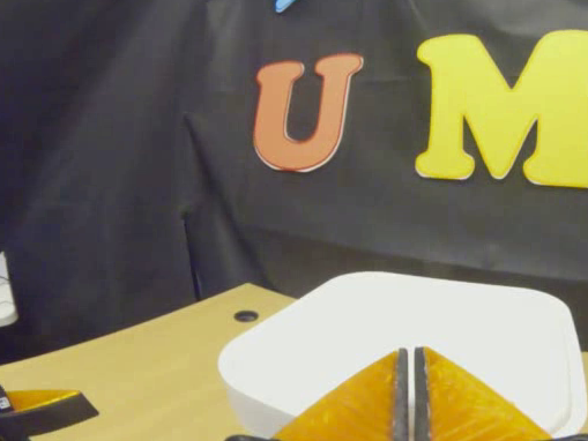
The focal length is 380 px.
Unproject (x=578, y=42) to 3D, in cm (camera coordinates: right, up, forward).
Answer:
(43.4, 33.4, 39.2)

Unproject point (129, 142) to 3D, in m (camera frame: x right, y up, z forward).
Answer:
(-0.524, 0.246, 1.031)

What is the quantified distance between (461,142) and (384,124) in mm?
167

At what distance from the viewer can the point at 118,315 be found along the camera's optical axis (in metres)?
1.066

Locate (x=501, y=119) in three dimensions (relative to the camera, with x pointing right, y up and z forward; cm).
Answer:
(33.7, 19.2, 51.6)

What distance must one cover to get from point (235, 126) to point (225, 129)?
0.039 m

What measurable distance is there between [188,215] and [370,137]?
2.248 feet

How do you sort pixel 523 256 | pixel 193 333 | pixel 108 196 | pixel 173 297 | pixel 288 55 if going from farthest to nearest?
pixel 173 297 > pixel 108 196 > pixel 288 55 > pixel 193 333 > pixel 523 256

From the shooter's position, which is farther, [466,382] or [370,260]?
[370,260]

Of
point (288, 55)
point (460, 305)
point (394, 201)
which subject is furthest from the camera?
point (288, 55)

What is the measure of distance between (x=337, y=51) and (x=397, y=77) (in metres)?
0.187

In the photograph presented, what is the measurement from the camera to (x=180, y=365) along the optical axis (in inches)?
25.20

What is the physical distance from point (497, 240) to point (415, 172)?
0.684ft

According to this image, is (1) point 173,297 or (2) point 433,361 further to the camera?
(1) point 173,297

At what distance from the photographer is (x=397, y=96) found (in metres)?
0.650

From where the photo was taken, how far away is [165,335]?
0.751m

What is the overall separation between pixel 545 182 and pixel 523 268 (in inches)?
6.70

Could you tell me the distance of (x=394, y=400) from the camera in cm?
10.6

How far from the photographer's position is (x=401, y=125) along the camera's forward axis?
0.653 metres

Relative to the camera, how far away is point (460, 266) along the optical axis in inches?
23.70

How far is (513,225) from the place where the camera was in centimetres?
52.6

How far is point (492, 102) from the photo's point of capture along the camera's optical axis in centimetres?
52.1
